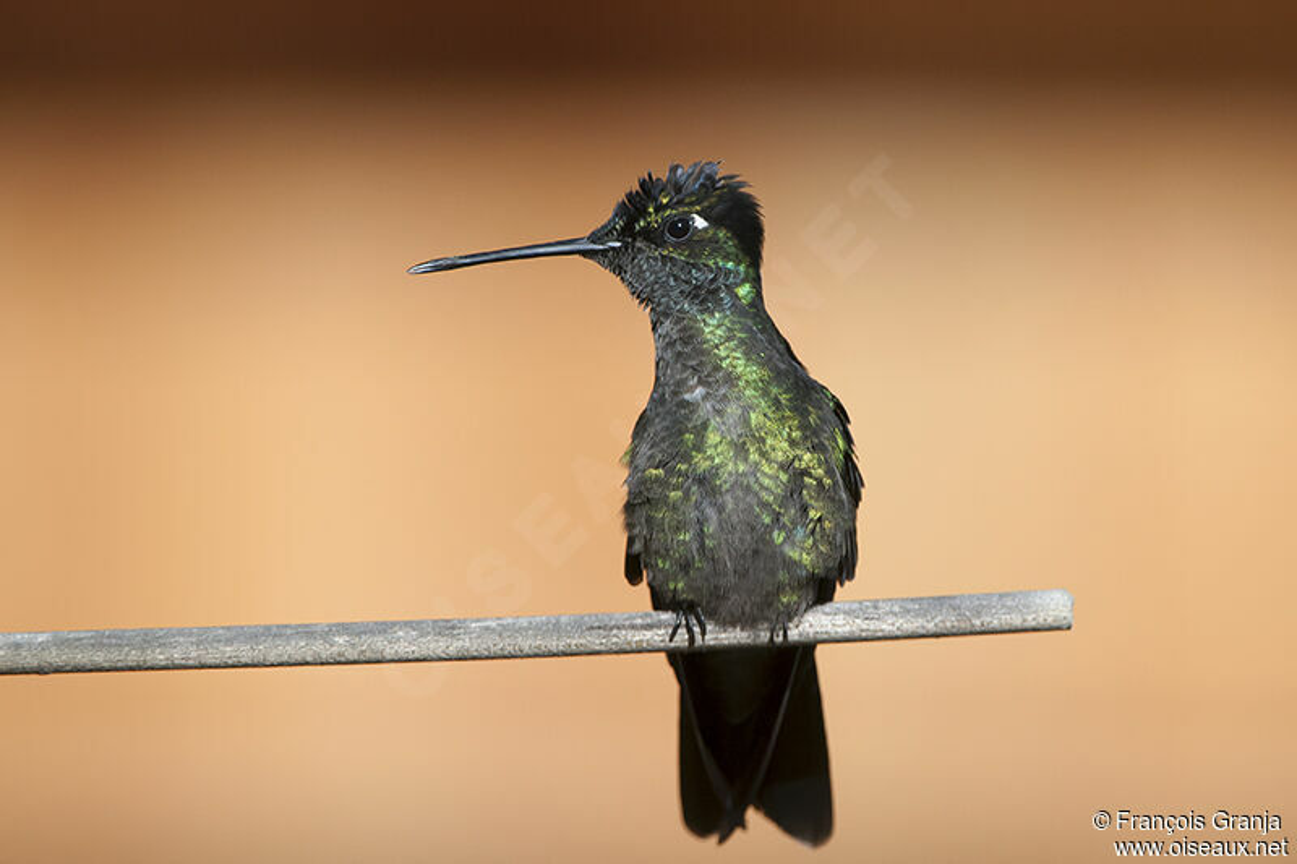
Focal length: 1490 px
### Do you know how wide the hummingbird is? Give it in inches. Tell me briefly.
Looks like 1.3 in.

### How much distance separates the camera from the hummingbird? Give it in inches. Tell me briefly.
Estimated at 7.9 in.

